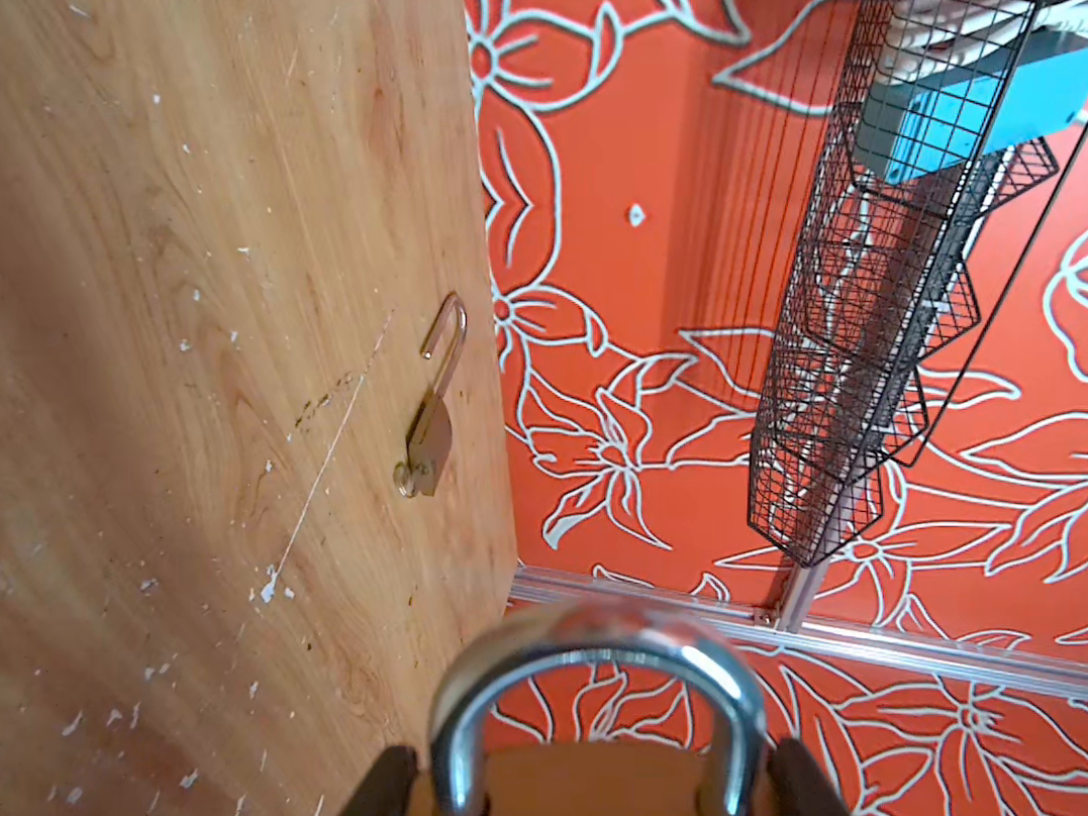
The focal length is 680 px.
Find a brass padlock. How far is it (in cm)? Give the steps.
Pixel: (418, 475)
Opposite edges: (414, 496), (458, 296)
Span in pixels = sqrt((458 - 414)**2 + (496 - 296)**2) = 205 px
Actual span ~ 15.5 cm
Depth = focal length * actual span / span in pixels = 680 * 15.5 / 205 = 51.4 cm
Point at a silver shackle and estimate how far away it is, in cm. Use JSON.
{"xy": [606, 630], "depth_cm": 7.5}
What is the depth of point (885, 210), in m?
0.559
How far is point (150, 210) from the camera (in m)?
0.225
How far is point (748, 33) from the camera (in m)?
0.497
